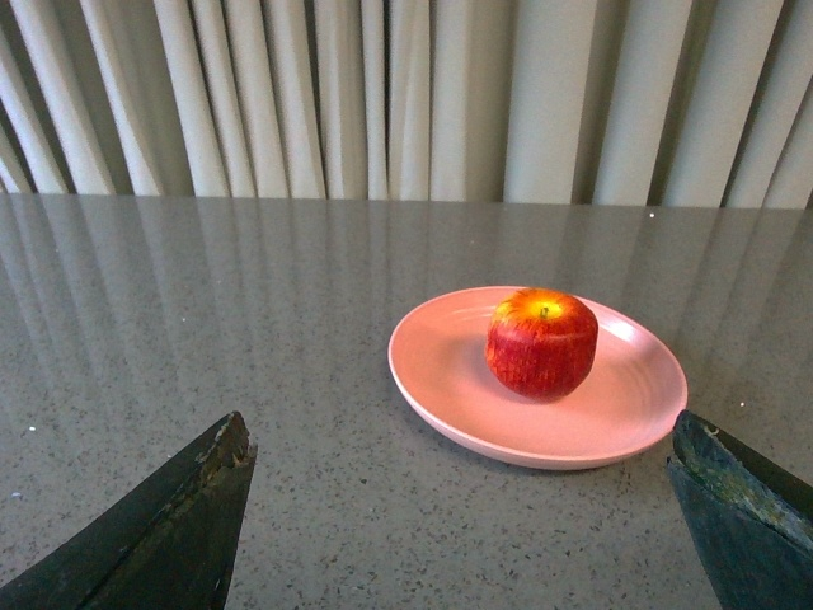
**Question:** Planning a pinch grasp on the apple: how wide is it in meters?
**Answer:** 0.067 m.

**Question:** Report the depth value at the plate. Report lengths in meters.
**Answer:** 0.335 m.

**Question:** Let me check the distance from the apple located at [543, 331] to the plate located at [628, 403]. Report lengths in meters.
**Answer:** 0.087 m.

